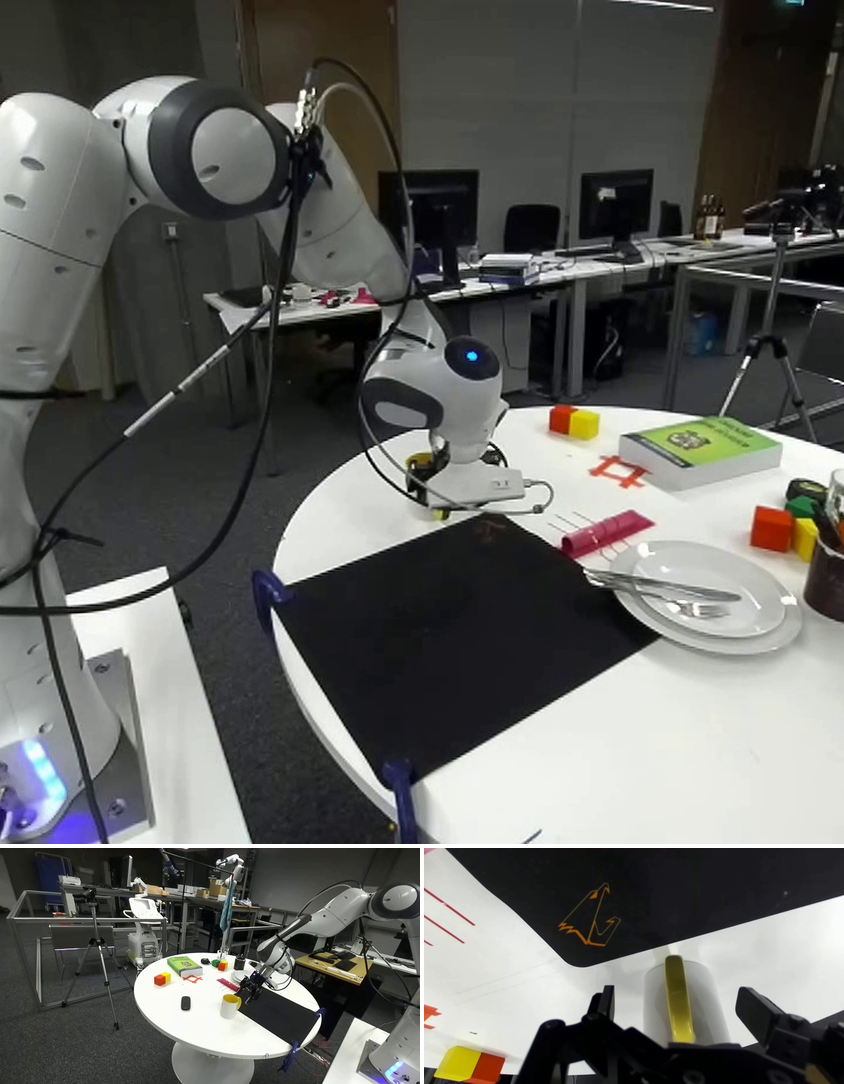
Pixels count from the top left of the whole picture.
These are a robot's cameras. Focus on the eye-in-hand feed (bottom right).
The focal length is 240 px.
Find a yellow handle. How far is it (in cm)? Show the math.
Position in the image: (678, 995)
Edges: (667, 1001), (688, 998)
Size in pixels = √((688 - 667)² + (1001 - 998)²) = 21 px
Physical size ≈ 1.6 cm
Distance from the camera = focal length · physical size / size in pixels = 240 · 1.6 / 21 = 18.3 cm
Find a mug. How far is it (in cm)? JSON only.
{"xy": [654, 998], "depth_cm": 21.7}
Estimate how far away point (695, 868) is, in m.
0.163
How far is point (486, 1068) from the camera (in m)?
0.477
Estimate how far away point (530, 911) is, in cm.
19.4
